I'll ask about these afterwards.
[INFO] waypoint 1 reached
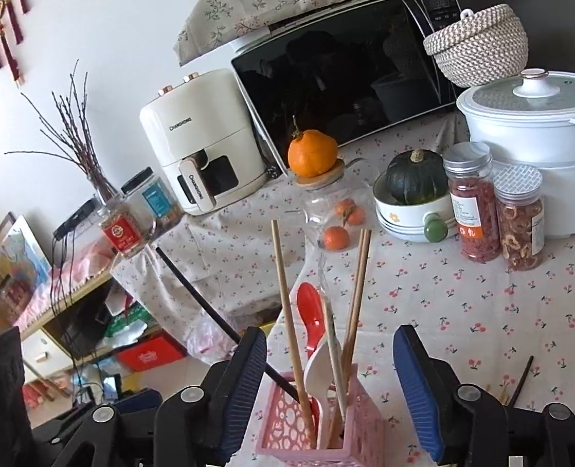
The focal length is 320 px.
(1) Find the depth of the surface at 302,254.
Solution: Looks like 0.725 m.
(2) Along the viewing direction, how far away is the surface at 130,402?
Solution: Estimated at 0.202 m.
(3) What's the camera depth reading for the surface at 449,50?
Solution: Roughly 0.358 m.
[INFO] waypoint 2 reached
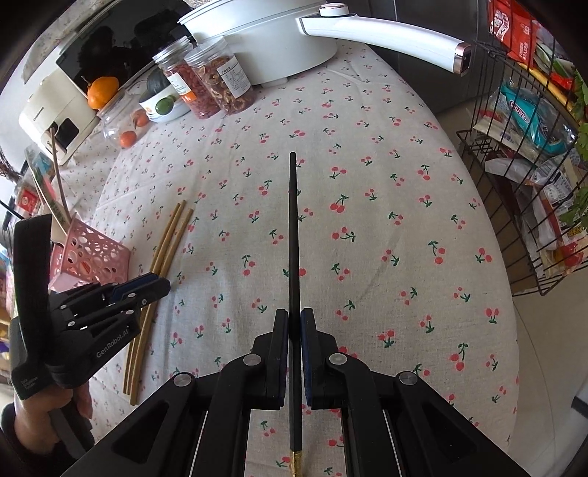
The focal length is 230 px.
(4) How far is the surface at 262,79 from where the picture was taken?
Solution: It's 0.255 m away.
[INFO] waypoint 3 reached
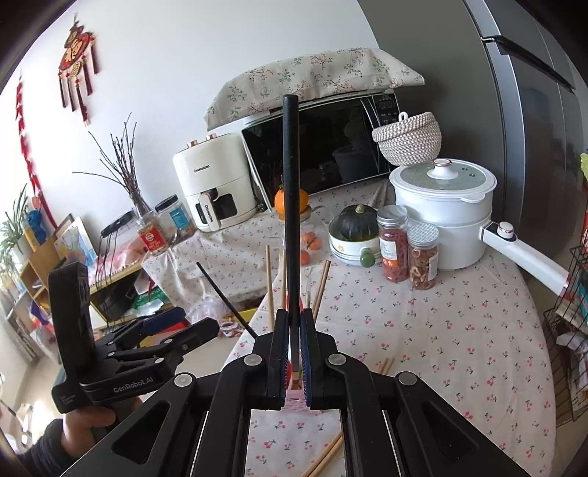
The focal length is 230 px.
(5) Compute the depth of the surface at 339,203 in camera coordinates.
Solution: 0.680 m, roughly.
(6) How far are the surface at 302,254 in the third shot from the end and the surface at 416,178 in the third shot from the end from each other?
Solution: It comes to 0.366 m.
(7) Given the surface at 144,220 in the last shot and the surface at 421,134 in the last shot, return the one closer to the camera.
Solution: The surface at 421,134 in the last shot is closest.
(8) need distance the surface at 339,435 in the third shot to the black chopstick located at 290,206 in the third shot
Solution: Best guess: 0.299 m.
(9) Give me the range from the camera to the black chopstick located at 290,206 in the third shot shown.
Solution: The black chopstick located at 290,206 in the third shot shown sits about 0.093 m away.
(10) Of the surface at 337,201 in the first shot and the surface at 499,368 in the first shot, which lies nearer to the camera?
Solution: Closer: the surface at 499,368 in the first shot
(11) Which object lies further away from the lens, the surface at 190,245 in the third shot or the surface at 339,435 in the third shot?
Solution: The surface at 190,245 in the third shot sits farther back.
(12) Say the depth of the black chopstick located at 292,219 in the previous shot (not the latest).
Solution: The depth is 0.152 m.
